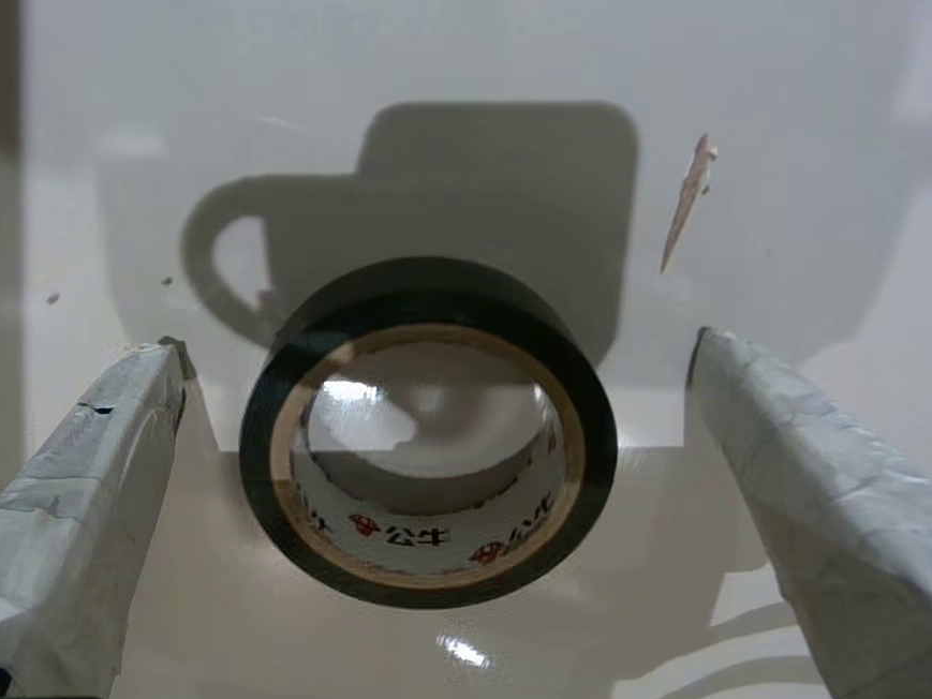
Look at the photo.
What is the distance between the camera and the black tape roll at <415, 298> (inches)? About 4.6 inches.
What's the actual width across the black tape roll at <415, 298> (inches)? About 2.7 inches.
